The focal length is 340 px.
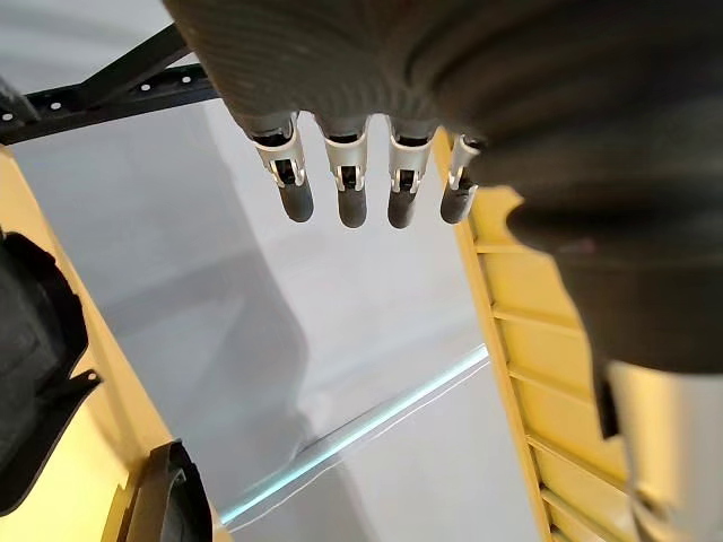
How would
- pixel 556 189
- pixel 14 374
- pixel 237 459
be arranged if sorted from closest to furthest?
pixel 556 189 → pixel 14 374 → pixel 237 459

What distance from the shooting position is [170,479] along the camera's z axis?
1.111 feet

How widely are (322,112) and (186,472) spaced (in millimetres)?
514

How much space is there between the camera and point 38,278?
0.32 metres

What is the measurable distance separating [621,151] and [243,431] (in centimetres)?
97.0

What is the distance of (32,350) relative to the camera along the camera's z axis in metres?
0.28

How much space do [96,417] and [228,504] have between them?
0.66 metres

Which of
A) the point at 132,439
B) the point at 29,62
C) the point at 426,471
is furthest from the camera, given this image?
the point at 426,471

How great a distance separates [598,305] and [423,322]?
3.498ft

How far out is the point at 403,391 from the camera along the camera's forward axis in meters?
1.09

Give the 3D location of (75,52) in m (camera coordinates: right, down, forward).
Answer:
(-0.578, -0.446, 0.645)

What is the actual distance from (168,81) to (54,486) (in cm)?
50.2

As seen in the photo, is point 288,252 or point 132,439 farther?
point 288,252

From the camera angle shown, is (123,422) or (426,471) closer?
(123,422)

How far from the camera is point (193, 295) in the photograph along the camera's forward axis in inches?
30.65

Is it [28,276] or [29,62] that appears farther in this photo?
[29,62]

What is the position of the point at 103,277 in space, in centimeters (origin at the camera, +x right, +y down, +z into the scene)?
(-55.3, -0.9, 69.5)

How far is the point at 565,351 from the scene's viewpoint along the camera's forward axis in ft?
0.74

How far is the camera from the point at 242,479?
0.86 meters

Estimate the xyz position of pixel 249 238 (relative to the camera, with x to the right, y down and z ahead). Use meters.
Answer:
(-0.301, -0.105, 0.829)

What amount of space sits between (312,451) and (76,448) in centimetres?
73.3

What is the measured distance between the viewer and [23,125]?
41.7 cm

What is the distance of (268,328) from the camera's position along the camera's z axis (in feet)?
2.85
